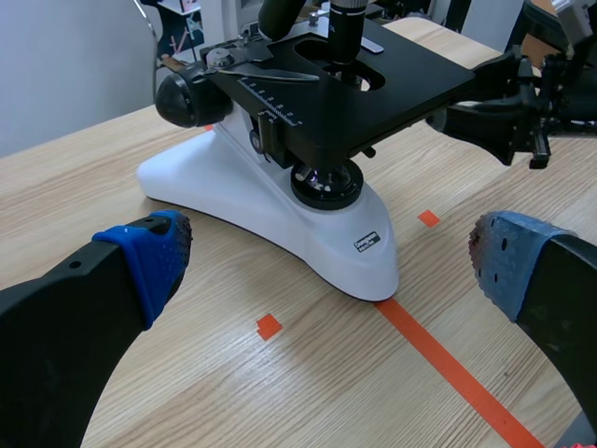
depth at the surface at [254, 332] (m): 0.324
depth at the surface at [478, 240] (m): 0.114
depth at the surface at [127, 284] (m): 0.089
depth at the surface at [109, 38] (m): 1.214
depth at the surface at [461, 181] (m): 0.455
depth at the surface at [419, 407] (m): 0.288
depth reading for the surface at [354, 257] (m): 0.313
